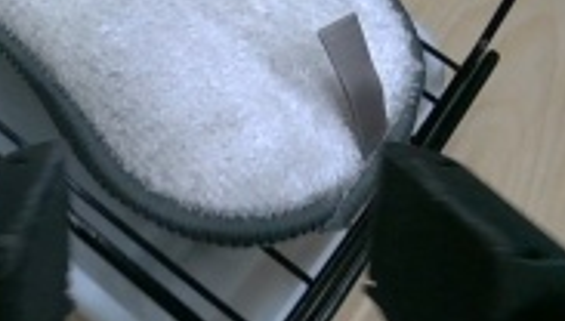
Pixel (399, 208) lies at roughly 9.5 cm from the camera.
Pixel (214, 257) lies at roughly 17.8 cm from the camera.
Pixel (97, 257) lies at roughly 15.1 cm from the camera.
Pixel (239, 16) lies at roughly 15.1 cm from the camera.
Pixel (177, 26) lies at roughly 14.6 cm from the camera.
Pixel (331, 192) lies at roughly 14.3 cm from the camera.
